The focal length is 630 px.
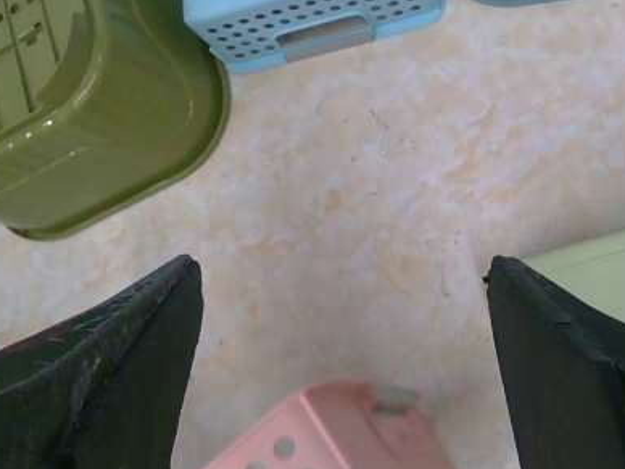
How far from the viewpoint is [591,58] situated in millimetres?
457

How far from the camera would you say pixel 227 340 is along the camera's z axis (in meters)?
0.547

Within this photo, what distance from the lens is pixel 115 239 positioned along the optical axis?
0.604 m

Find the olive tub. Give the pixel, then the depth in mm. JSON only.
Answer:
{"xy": [10, 33], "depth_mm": 480}

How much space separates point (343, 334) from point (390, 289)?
0.052 metres

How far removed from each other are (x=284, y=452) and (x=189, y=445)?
32.6 centimetres

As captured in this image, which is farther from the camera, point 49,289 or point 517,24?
point 49,289

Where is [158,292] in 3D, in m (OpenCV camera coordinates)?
(-0.028, 0.010, 0.120)

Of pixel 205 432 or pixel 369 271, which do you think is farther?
pixel 205 432

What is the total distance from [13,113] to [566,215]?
0.412m

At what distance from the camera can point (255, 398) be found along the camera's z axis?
1.741ft

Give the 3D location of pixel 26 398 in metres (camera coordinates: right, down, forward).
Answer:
(-0.032, 0.018, 0.076)

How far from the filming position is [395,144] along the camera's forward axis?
0.510 meters

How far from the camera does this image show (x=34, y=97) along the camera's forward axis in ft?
1.522

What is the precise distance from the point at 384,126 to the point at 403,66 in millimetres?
53

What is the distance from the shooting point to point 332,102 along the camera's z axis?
53.6 centimetres

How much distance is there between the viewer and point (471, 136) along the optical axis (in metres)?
0.486

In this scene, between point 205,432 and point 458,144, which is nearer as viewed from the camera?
point 458,144
